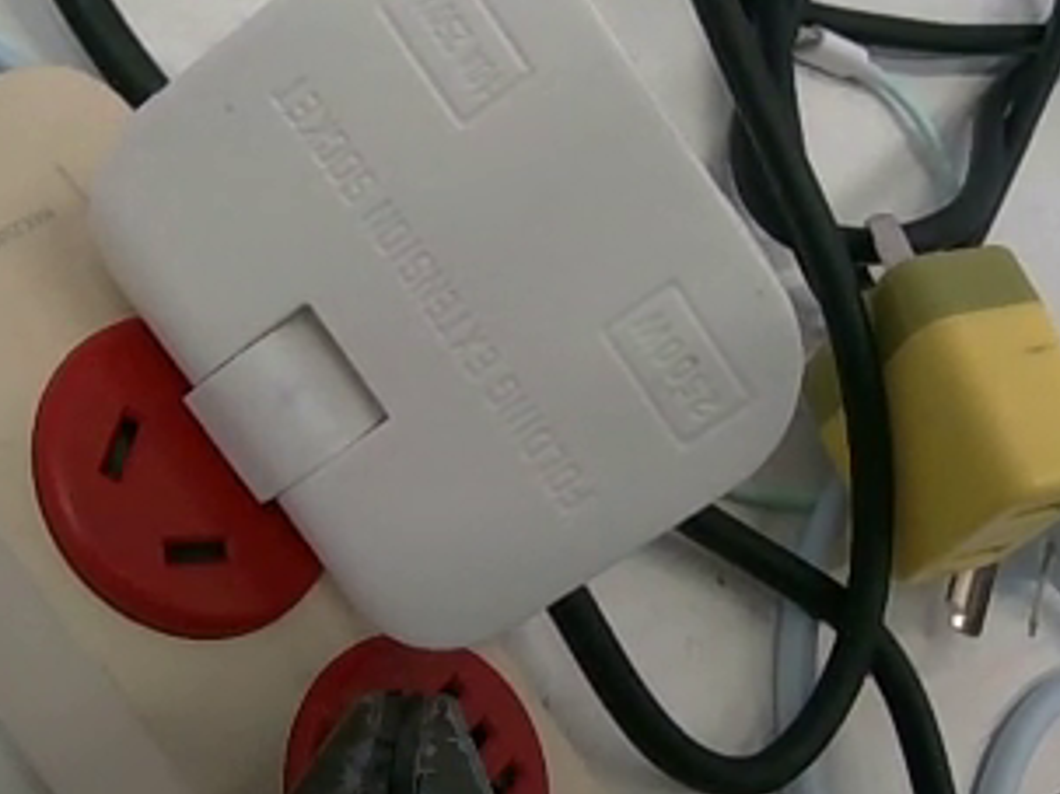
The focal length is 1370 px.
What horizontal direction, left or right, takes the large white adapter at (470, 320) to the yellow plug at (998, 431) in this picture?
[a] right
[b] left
[a]
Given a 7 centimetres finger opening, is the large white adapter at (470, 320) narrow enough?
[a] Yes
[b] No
[a]
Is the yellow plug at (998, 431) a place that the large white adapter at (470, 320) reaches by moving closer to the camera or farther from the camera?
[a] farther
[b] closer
[a]
